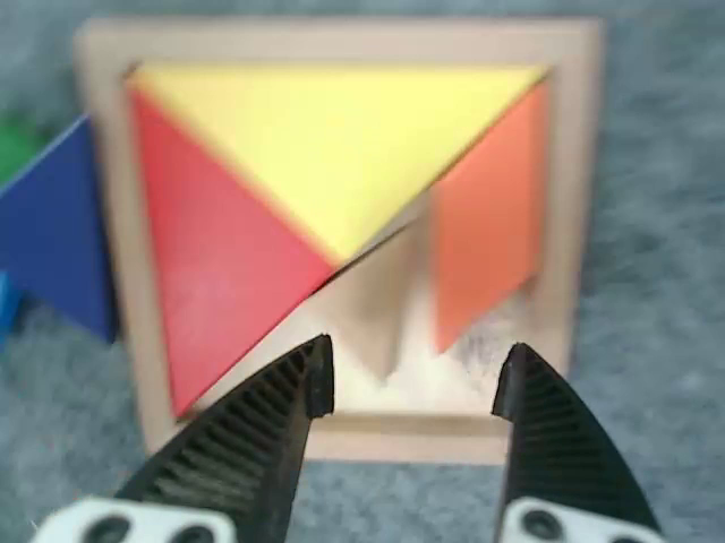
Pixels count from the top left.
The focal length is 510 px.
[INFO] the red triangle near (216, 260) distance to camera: 0.155 meters
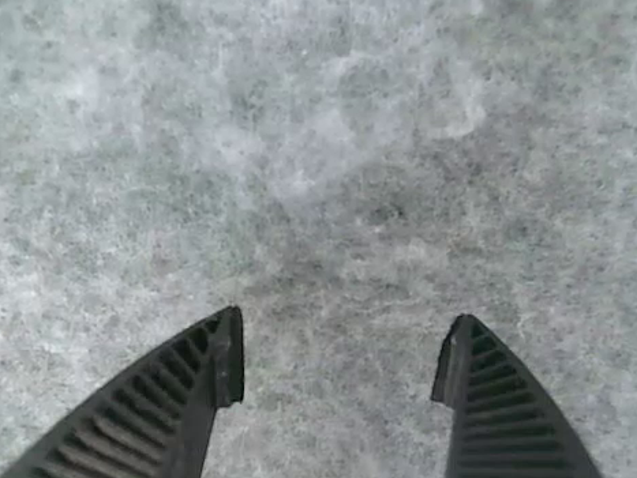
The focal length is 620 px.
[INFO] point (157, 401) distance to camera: 0.098 meters
